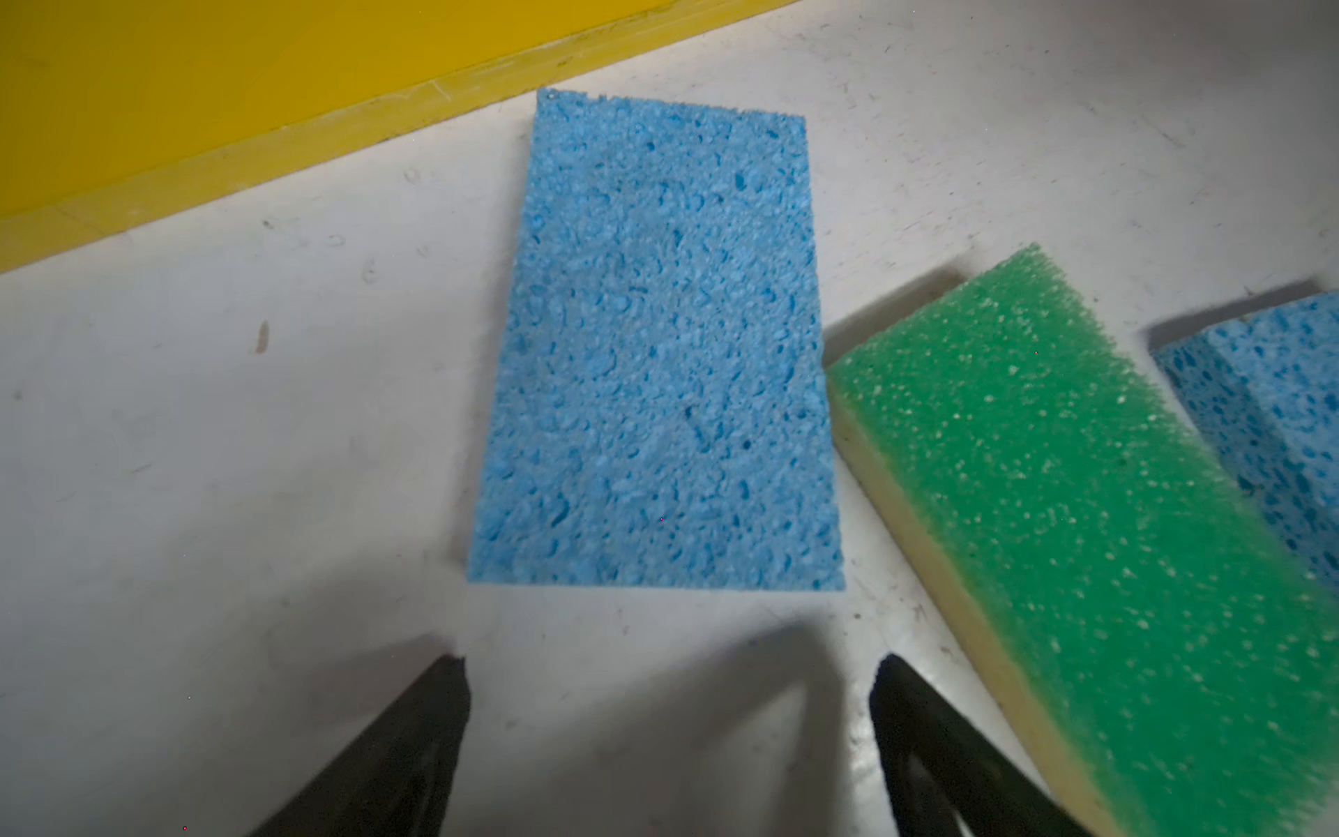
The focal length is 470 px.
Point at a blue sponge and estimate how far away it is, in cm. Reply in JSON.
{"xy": [657, 460], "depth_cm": 10.1}
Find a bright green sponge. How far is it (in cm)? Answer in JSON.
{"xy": [1137, 617], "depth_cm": 9.6}
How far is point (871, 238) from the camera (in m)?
0.14
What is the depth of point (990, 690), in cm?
10.8
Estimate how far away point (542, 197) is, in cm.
11.8
